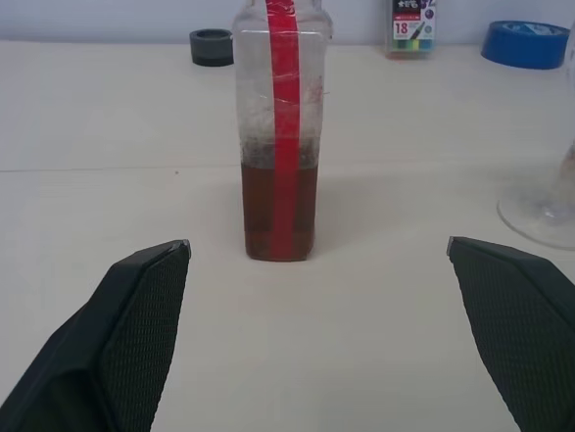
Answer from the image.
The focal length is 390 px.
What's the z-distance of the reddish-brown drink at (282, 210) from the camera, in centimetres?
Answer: Depth: 21.4 centimetres.
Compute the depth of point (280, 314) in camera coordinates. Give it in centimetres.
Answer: Point (280, 314) sits about 20.5 centimetres away.
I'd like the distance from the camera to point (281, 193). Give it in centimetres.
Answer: 20.8 centimetres, roughly.
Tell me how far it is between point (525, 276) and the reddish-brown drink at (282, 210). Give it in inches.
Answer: Looks like 5.9 inches.
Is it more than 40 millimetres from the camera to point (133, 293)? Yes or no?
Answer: yes
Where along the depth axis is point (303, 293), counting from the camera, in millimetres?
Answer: It's 218 millimetres away.
